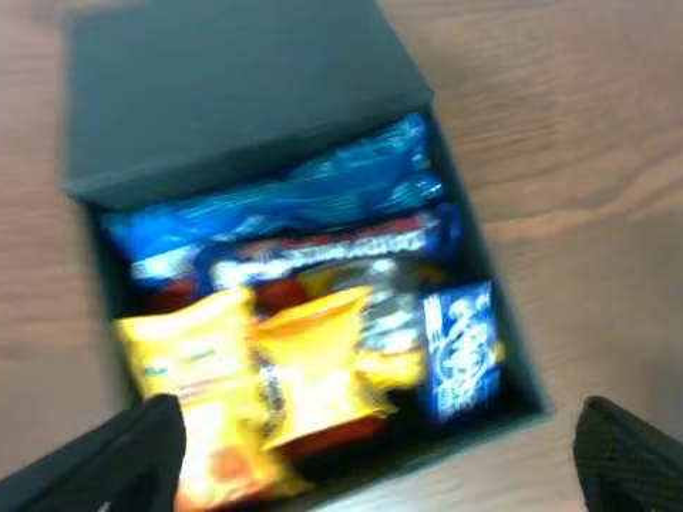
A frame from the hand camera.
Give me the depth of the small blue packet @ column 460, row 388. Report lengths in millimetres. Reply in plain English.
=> Relative to the camera, the small blue packet @ column 460, row 388 sits at a depth of 243 millimetres.
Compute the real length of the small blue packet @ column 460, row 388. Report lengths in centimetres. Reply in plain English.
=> The real-world length of the small blue packet @ column 460, row 388 comes to approximately 6.9 centimetres.
